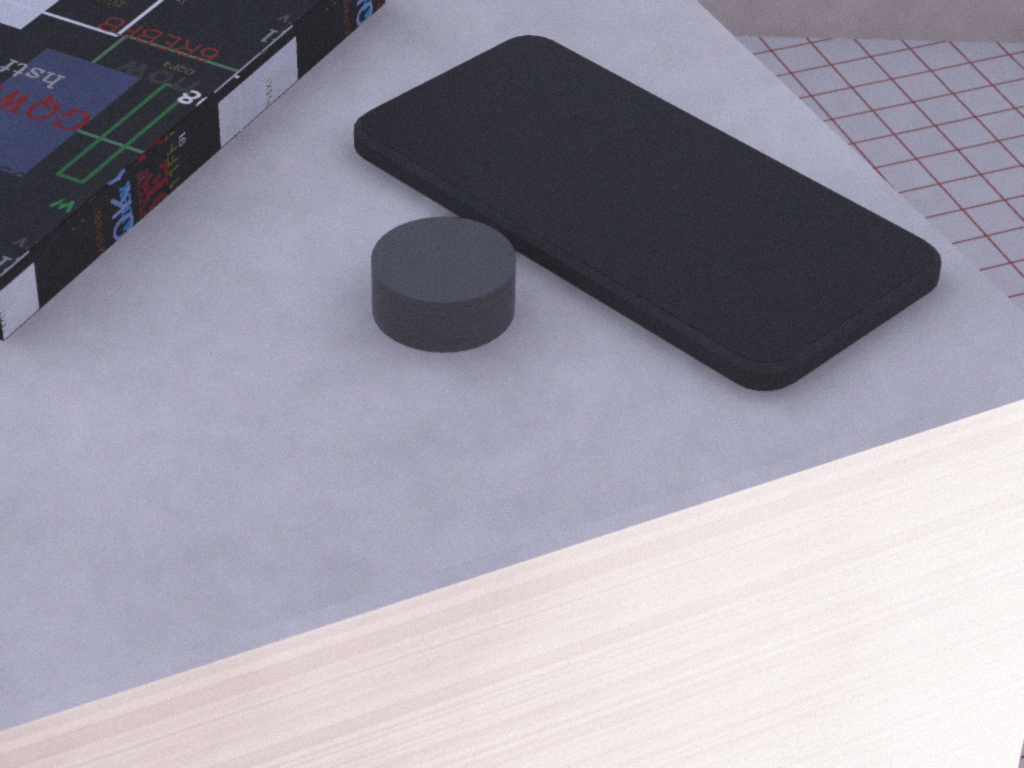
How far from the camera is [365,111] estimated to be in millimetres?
714

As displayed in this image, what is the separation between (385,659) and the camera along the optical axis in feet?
1.883

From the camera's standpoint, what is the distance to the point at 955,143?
3203 millimetres

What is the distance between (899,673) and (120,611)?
0.208 meters

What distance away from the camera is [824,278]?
0.645 metres

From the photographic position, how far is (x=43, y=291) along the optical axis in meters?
0.642

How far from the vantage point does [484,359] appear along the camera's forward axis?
631 millimetres

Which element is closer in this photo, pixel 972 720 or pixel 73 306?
pixel 73 306

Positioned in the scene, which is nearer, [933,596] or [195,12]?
[933,596]

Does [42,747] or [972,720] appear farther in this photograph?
[972,720]

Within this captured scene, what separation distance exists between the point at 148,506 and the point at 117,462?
0.017 metres

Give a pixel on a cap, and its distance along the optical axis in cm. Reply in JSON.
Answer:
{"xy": [443, 284], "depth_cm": 62.9}

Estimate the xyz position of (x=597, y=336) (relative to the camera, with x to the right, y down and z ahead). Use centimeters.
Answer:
(2.1, -1.1, 63.9)

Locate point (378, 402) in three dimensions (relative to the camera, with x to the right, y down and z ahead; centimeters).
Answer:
(-3.1, 0.4, 61.8)

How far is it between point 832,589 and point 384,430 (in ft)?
0.374

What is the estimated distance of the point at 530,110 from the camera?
27.58 inches

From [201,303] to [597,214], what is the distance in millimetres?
101

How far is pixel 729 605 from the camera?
0.617 meters
